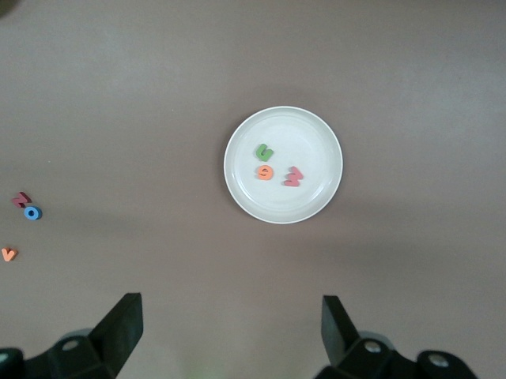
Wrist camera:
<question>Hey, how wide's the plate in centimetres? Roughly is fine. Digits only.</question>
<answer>20</answer>
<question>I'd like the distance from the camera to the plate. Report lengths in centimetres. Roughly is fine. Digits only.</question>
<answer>52</answer>
